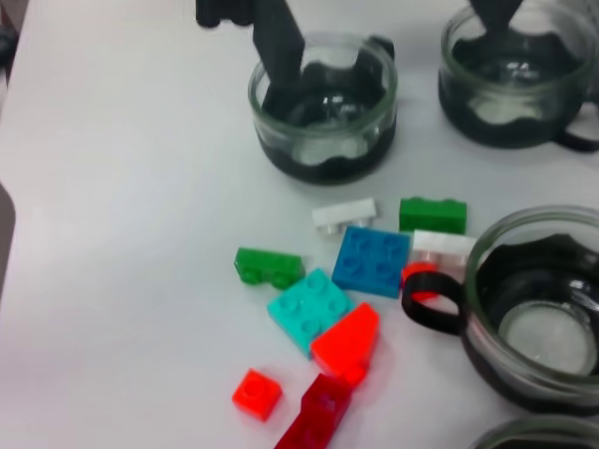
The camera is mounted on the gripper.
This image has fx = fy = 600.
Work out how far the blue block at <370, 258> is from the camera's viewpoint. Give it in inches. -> 11.1 in
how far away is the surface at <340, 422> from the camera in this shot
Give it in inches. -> 9.7 in
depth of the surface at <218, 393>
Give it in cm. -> 26.0 cm
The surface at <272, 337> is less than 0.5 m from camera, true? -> yes
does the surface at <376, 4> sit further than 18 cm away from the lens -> yes
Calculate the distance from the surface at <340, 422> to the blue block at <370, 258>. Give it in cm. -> 7.6 cm
